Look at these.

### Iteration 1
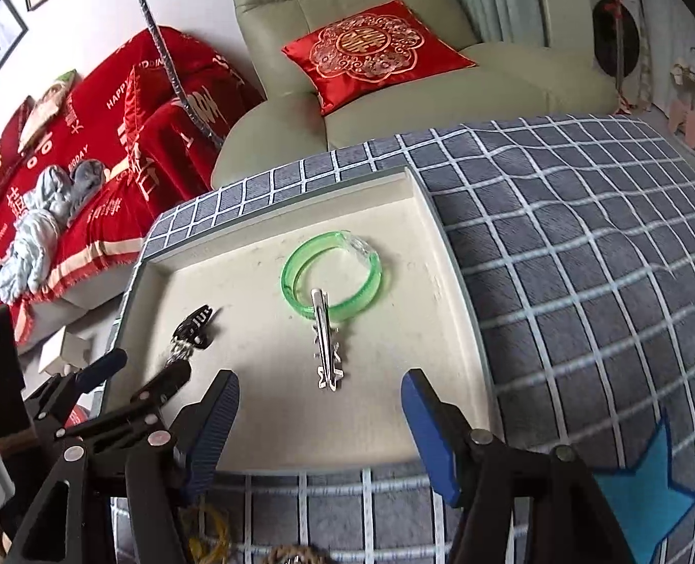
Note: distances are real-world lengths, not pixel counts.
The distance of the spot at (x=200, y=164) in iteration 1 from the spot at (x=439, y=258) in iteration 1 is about 28.2 inches.

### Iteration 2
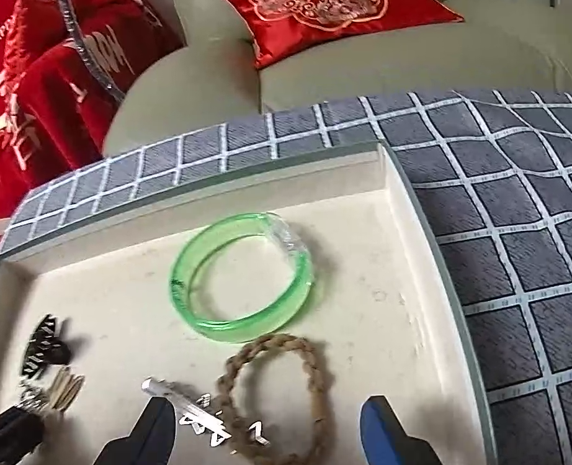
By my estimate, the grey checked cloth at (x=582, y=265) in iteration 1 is 7.2 inches from the camera.
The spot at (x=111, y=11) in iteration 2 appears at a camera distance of 37.9 inches.

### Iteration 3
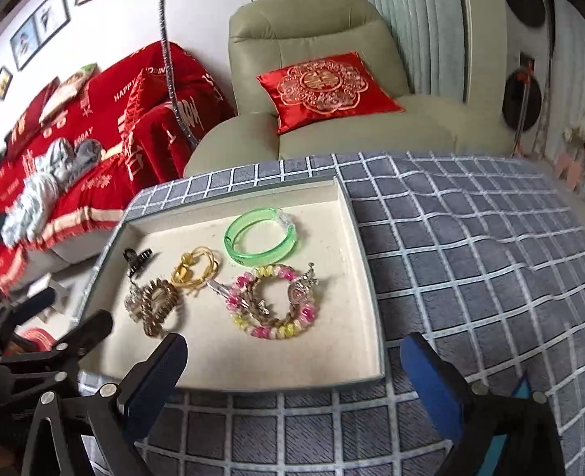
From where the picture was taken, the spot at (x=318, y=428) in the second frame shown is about 5.4 inches away.
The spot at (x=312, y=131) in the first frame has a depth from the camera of 23.3 inches.
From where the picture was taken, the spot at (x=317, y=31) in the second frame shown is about 24.9 inches away.
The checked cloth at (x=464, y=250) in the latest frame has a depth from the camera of 8.3 inches.
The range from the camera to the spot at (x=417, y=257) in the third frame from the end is 9.0 inches.
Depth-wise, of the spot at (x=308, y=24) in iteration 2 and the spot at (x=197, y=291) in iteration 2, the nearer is the spot at (x=197, y=291) in iteration 2.
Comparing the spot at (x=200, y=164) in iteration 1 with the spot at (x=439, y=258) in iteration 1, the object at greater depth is the spot at (x=200, y=164) in iteration 1.
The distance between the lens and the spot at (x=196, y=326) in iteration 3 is 8.0 inches.
